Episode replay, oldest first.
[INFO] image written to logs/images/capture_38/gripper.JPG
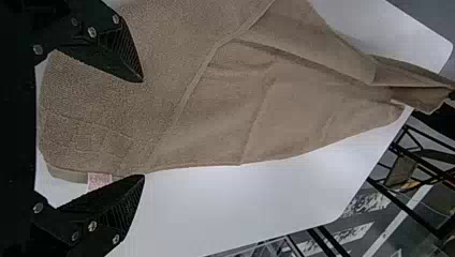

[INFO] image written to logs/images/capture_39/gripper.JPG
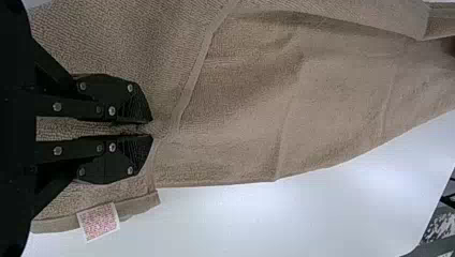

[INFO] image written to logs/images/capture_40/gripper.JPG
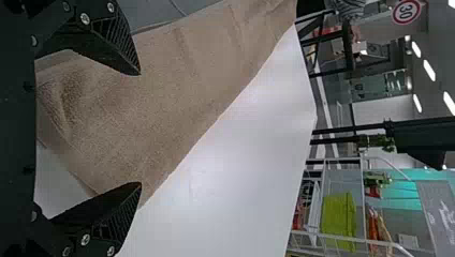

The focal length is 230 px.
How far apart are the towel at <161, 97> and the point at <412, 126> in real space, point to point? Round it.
Around 225 cm.
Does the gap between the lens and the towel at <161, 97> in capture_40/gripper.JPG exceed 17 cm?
Yes
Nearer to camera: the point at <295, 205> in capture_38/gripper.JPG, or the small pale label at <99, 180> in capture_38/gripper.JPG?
The small pale label at <99, 180> in capture_38/gripper.JPG is the nearer one.
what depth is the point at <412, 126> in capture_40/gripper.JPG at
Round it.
Looks like 190 cm.
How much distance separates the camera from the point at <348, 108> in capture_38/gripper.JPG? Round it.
Its depth is about 48 cm.
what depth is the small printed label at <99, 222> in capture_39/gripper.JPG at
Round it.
Its depth is about 23 cm.
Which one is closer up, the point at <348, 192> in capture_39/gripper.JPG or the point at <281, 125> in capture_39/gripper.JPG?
I'd say the point at <281, 125> in capture_39/gripper.JPG.
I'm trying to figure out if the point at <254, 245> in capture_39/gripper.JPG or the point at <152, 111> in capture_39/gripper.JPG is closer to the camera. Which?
That's the point at <152, 111> in capture_39/gripper.JPG.
